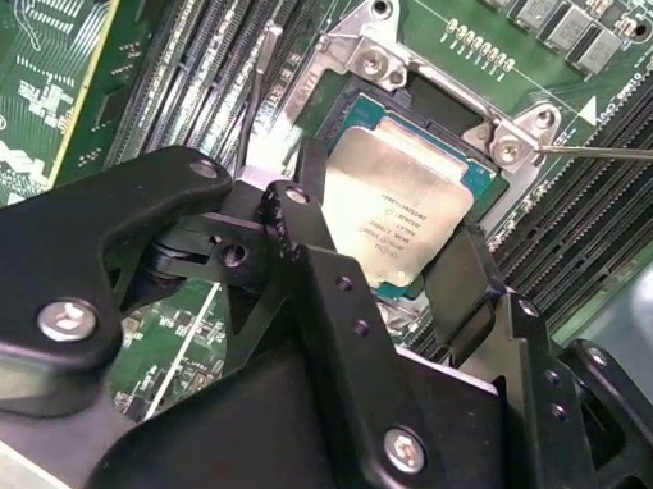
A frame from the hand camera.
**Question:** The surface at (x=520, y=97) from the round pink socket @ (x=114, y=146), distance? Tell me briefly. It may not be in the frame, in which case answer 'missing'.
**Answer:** missing

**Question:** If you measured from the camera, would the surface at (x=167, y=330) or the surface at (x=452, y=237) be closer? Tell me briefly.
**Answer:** the surface at (x=452, y=237)

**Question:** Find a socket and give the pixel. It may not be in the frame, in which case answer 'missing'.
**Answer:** (x=438, y=133)

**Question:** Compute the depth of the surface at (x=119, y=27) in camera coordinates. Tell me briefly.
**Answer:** It's 4.5 inches away.

